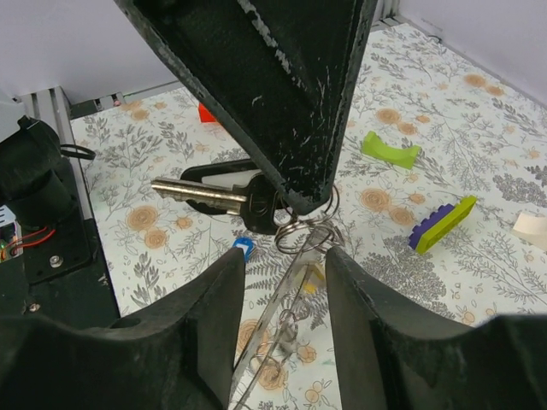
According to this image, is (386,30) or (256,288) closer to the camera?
(256,288)

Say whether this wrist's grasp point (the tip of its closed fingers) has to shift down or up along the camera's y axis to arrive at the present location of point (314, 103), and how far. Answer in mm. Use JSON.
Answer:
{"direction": "up", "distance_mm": 49}

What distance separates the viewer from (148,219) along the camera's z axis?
0.477 meters

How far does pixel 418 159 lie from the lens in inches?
20.81

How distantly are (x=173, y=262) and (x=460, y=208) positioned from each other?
34.4 centimetres

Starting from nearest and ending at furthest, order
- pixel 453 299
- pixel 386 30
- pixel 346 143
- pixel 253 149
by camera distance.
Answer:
pixel 253 149 → pixel 453 299 → pixel 346 143 → pixel 386 30

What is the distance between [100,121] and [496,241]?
0.606m

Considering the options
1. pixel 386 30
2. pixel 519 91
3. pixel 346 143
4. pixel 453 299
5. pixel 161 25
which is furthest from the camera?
pixel 386 30

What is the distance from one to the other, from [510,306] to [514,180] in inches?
7.81

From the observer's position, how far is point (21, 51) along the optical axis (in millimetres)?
617

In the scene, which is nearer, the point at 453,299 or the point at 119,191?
the point at 453,299

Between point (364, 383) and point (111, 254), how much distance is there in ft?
1.406

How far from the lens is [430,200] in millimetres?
480

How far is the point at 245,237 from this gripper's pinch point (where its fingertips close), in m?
0.310

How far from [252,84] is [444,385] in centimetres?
8.3

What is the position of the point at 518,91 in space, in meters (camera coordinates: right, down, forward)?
(0.439, -0.203, 0.644)

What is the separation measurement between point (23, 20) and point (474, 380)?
29.59 inches

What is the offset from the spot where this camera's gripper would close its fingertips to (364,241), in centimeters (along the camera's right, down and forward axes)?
(10.6, 2.4, 29.5)

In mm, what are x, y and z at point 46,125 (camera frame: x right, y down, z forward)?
(-243, -85, 402)

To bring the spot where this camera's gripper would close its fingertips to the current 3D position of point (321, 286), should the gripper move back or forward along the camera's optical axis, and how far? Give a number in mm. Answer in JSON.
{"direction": "forward", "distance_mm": 259}

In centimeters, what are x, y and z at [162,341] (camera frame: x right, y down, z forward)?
(-1.7, 2.1, 5.7)

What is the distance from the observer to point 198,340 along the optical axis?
0.249 feet

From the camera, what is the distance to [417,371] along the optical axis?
0.158ft

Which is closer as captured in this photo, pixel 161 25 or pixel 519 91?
pixel 161 25

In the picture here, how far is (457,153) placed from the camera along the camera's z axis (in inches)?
21.05

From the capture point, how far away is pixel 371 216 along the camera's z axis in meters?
0.467

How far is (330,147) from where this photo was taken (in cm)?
11.4
